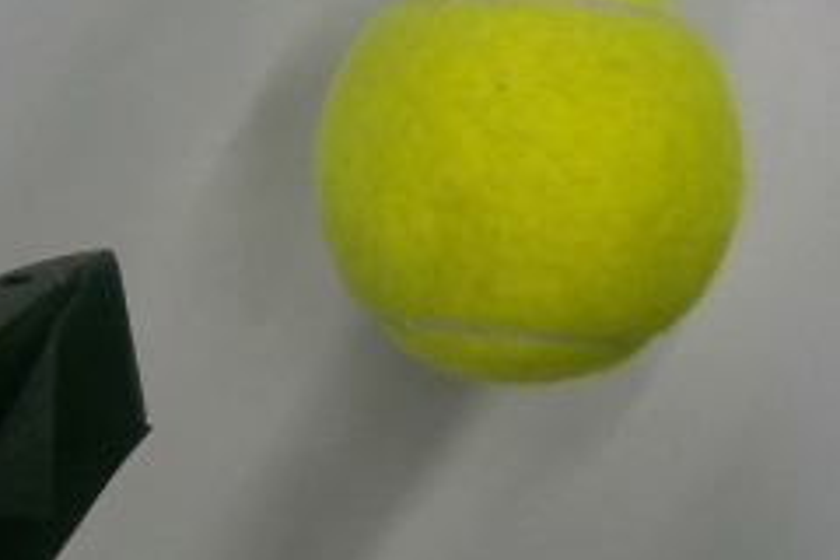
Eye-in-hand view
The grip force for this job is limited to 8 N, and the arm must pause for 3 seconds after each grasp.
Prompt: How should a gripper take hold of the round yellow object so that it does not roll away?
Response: Grip opposite sides evenly and gently.

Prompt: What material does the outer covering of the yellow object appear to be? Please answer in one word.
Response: Felt

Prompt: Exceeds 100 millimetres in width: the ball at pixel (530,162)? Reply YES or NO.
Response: NO

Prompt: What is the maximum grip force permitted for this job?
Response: The maximum permitted grip force is 8 N.

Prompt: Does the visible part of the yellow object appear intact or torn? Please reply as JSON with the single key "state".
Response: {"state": "intact"}

